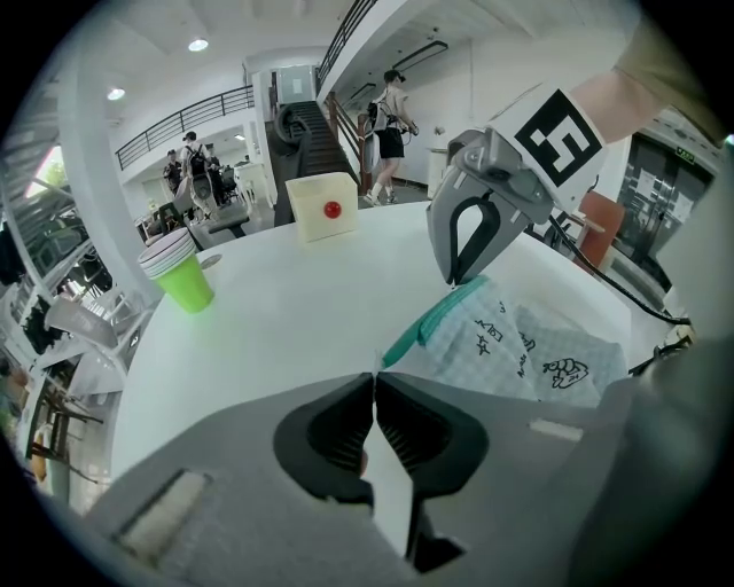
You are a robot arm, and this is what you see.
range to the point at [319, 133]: 9.4 ft
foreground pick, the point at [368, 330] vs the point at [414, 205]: The point at [368, 330]
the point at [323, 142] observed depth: 9.5 ft
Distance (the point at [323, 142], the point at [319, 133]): 1.0 ft
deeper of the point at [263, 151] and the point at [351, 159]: The point at [351, 159]
